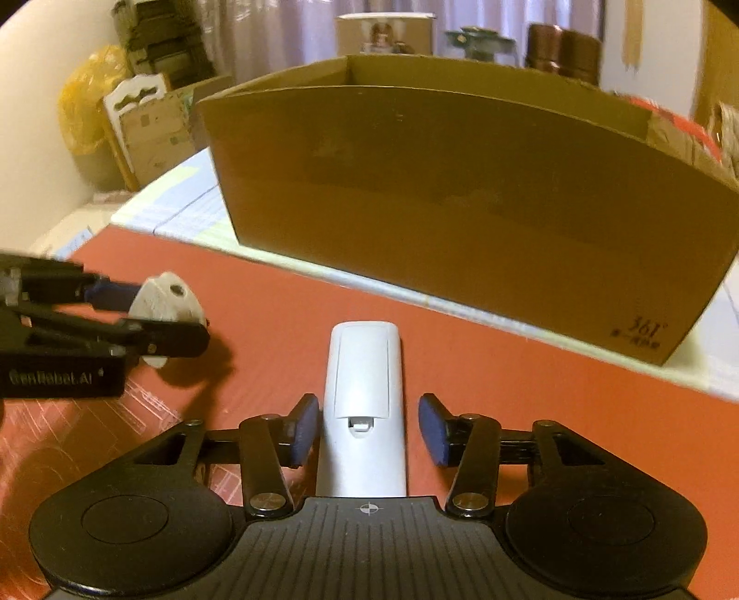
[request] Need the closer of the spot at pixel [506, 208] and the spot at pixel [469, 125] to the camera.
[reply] spot at pixel [469, 125]
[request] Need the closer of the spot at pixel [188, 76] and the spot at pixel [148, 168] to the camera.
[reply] spot at pixel [148, 168]
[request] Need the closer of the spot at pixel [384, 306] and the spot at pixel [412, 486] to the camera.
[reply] spot at pixel [412, 486]
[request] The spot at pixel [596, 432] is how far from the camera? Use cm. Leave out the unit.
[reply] 14.6
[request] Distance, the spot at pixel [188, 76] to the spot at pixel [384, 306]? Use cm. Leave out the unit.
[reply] 192.2
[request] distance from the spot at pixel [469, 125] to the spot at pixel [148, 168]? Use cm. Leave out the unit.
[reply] 131.4
